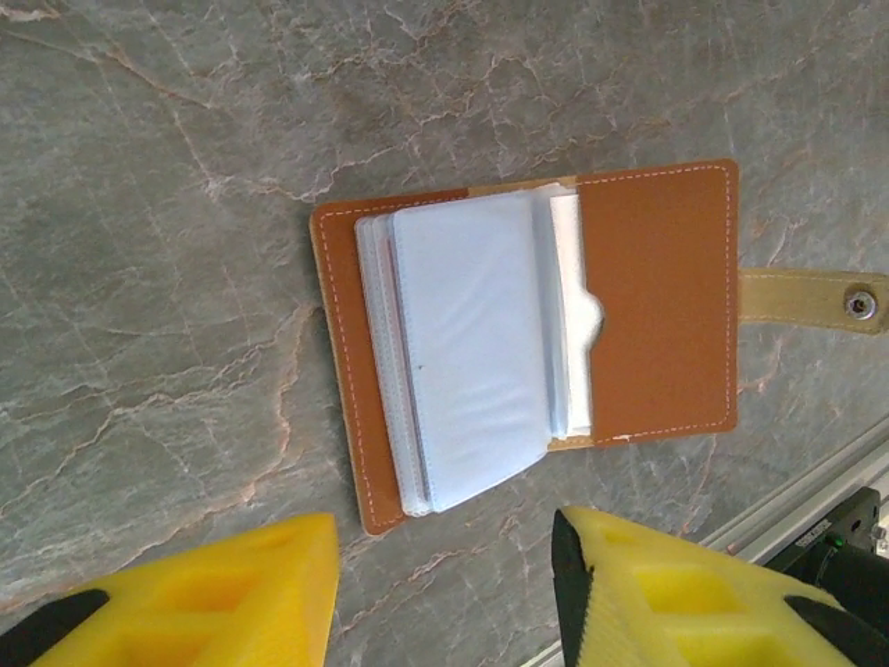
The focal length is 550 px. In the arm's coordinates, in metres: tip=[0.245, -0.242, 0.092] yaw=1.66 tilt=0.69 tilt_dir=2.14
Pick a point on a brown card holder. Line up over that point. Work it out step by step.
Brown card holder: pixel (659, 225)
Spot straight below the gripper: (281, 423)
Gap right in the image ≈ 0.127 m
Gap up in the image ≈ 0.056 m
Image right, in the arm's axes = (cos(yaw), sin(yaw)) = (cos(1.66), sin(1.66)) = (-0.089, 0.996)
Image up, in the arm's axes = (-sin(yaw), cos(yaw)) = (-0.996, -0.089)
Move = gap right * image right + gap up * image up = 0.127 * (-0.089, 0.996) + 0.056 * (-0.996, -0.089) = (-0.067, 0.122) m
Goal = tip + move = (0.245, -0.242) + (-0.067, 0.122) = (0.178, -0.120) m
Length of the move = sqrt((-0.067)^2 + 0.122^2) = 0.139 m
Lined up already (within 0.02 m)? 0.139 >= 0.02, so no
